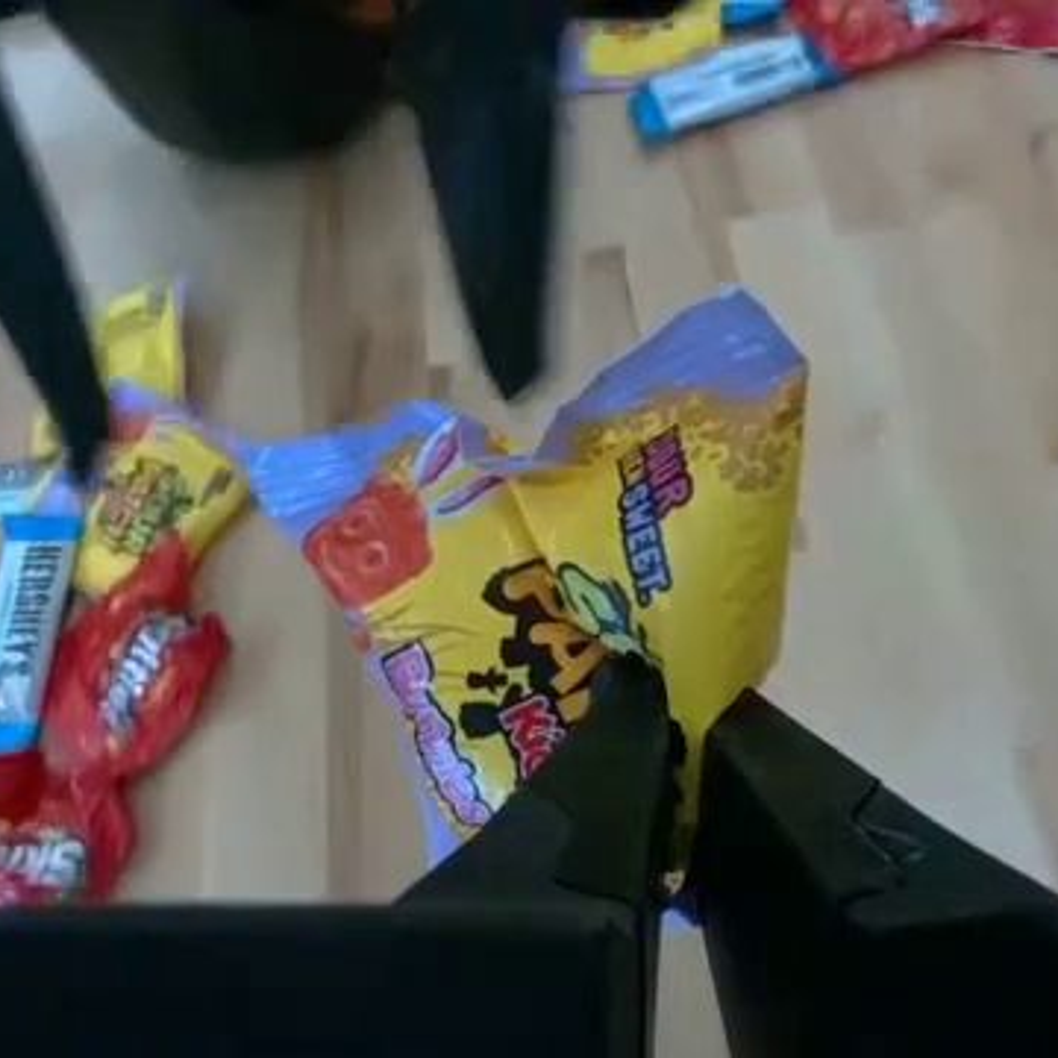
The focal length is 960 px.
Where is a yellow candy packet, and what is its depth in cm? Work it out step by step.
Location: (171, 489)
Opposite edges: (85, 593), (211, 441)
Apparent size = sqrt((211 - 85)^2 + (593 - 441)^2) = 197 px
Real size: about 7.5 cm
Distance = focal length * real size / apparent size = 960 * 7.5 / 197 = 36.5 cm
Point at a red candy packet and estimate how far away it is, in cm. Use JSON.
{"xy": [139, 659], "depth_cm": 33.5}
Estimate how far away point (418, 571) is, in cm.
11.4
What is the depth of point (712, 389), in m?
0.094
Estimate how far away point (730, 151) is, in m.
0.420
